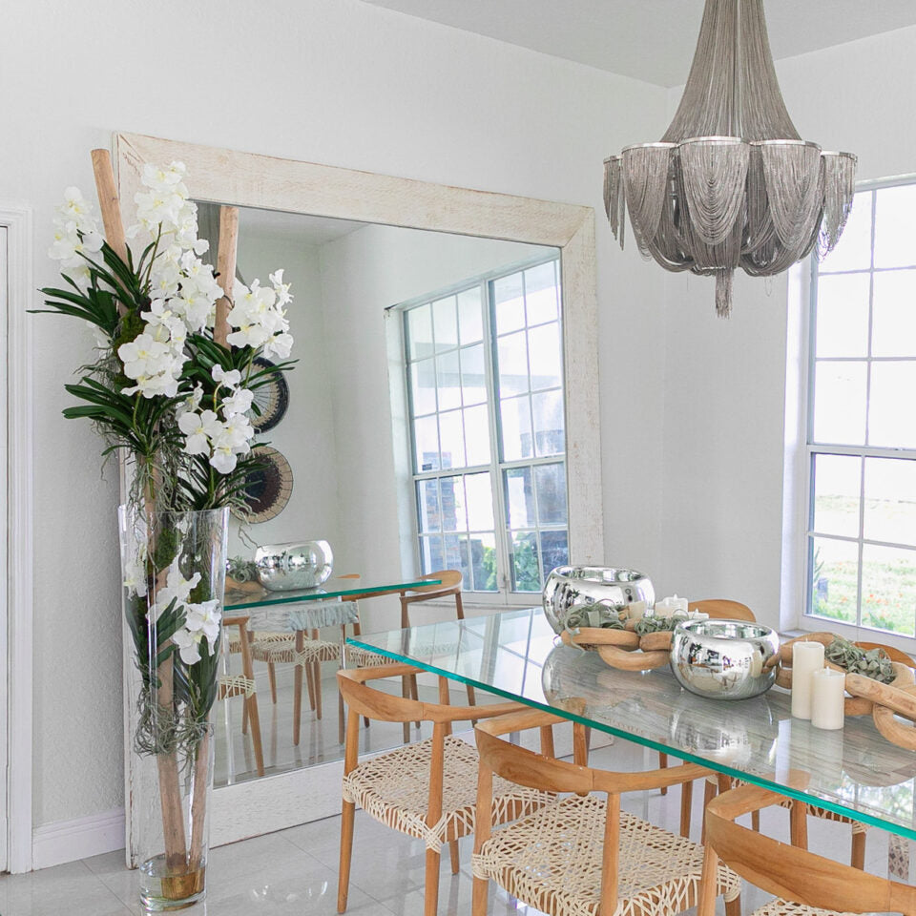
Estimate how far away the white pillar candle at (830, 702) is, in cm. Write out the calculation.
Opposite edges: (829, 668), (826, 730)
Physical span ≈ 13.6 cm
Span in pixels = √((829 - 826)² + (730 - 668)²) = 62 px
Focal length ≈ 940 px
Distance = focal length × physical span / span in pixels = 940 × 13.6 / 62 = 206.2 cm
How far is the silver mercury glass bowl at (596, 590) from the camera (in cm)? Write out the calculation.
Opposite edges: (543, 611), (649, 579)
Physical span ≈ 32.4 cm
Span in pixels = √((649 - 543)² + (611 - 579)²) = 111 px
Distance = focal length × physical span / span in pixels = 940 × 32.4 / 111 = 274.4 cm
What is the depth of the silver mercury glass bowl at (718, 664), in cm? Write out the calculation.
Opposite edges: (671, 650), (778, 650)
Physical span ≈ 25.2 cm
Span in pixels = 778 - 671 = 107 px
Distance = focal length × physical span / span in pixels = 940 × 25.2 / 107 = 221.4 cm
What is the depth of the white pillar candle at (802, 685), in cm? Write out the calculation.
Opposite edges: (808, 641), (807, 720)
Physical span ≈ 18.0 cm
Span in pixels = √((808 - 807)² + (720 - 641)²) = 79 px
Distance = focal length × physical span / span in pixels = 940 × 18.0 / 79 = 214.2 cm
